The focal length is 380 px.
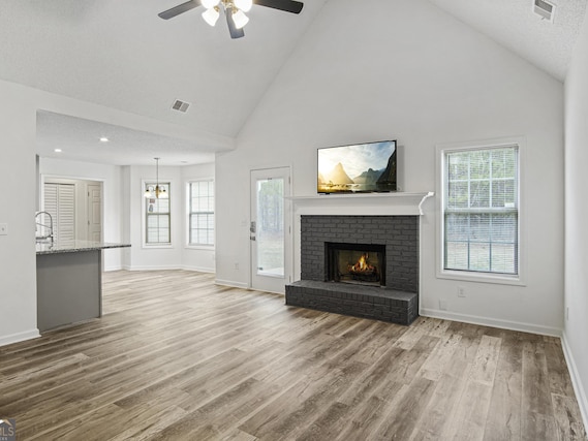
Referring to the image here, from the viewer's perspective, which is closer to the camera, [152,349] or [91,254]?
[152,349]

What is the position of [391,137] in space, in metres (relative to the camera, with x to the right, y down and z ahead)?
(1.26, -1.07, 5.00)

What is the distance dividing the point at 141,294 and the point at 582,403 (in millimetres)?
5512

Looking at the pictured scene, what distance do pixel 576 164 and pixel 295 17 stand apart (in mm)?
3932

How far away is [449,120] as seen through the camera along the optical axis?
15.2 ft

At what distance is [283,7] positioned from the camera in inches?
120

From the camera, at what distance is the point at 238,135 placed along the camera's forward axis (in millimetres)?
6523

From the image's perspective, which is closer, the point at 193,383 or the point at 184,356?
the point at 193,383

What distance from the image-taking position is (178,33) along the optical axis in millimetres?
4324

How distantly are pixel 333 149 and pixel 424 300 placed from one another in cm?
231

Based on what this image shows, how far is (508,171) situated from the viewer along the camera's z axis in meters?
4.38

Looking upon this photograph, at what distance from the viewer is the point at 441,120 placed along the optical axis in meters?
4.67

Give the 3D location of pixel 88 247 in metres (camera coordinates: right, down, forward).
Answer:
(-2.39, 0.31, 4.35)

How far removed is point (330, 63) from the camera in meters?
5.50

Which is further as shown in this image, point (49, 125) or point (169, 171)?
point (169, 171)

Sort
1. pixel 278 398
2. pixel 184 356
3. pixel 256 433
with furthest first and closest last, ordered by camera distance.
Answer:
pixel 184 356, pixel 278 398, pixel 256 433

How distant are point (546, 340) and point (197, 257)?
6708 millimetres

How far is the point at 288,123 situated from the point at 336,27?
1.49 meters

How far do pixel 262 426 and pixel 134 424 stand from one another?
0.78 metres

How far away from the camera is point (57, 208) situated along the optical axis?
26.3ft

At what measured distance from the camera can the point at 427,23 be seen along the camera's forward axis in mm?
4748

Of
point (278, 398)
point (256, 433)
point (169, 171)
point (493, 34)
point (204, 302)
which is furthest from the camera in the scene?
point (169, 171)

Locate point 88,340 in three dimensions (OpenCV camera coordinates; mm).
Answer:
(-2112, 1229, 3833)
